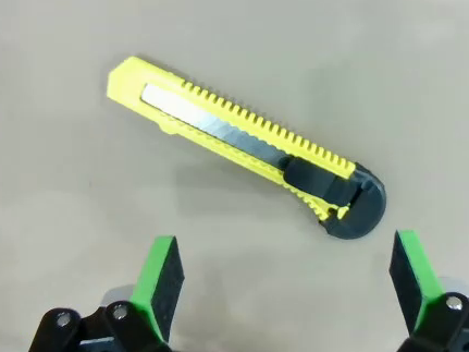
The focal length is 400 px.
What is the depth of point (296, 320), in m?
0.220
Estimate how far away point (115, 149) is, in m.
0.186
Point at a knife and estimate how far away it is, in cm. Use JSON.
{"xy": [248, 149], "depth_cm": 18.0}
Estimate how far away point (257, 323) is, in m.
0.220
